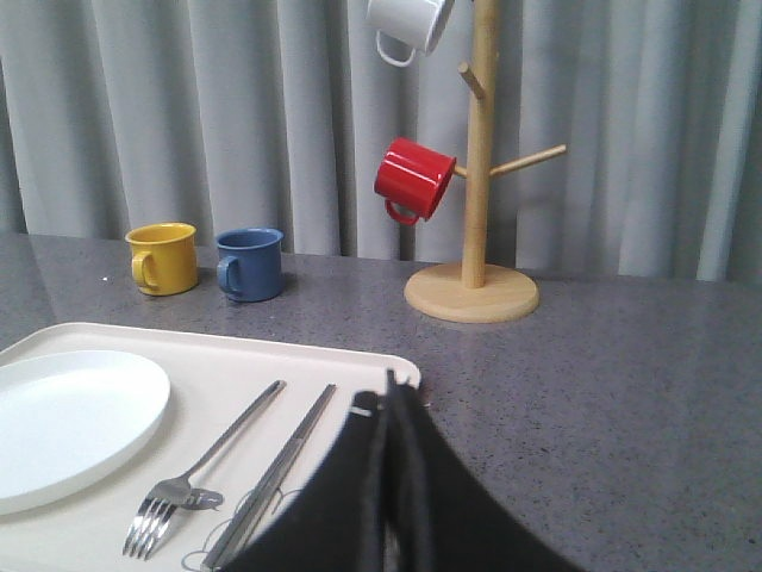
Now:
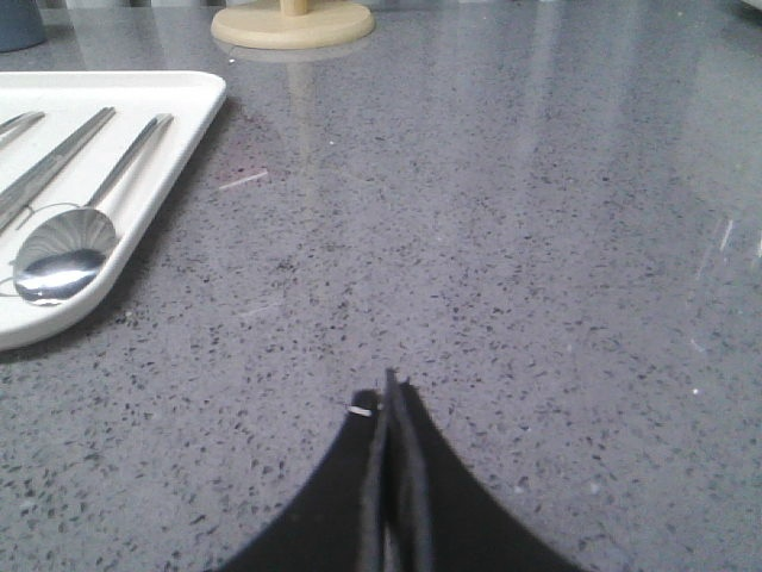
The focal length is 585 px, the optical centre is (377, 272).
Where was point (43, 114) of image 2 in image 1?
[285, 384]
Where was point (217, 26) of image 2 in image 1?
[410, 294]
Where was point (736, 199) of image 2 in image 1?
out of view
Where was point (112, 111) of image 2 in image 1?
[334, 388]
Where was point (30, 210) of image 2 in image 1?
[280, 494]
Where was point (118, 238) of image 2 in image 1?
hidden
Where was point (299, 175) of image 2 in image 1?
hidden
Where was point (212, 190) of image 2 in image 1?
hidden
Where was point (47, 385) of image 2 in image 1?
out of view
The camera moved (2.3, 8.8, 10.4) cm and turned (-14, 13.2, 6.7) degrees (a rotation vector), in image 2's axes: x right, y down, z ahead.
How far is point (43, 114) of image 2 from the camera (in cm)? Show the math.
Same point in image 1: (285, 384)
Lens distortion: small
Without the rotation = (285, 384) rotated by (14, -13.2, -6.7) degrees = (148, 260)
Parallax in y = 260 - 114 = 146 px
Pixels from centre = 260 - 272 = -12 px
Depth = (focal length * move down - pixels from centre * move ahead) / parallax = (585 * 8.8 - (-12) * 10.4) / 146 = (5148 - (-124.8)) / 146 = 5272.8 / 146 = 36.1 cm
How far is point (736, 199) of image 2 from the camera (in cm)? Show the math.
Same point in image 1: out of view, so can't triangulate
Depth ~ 27.9 cm
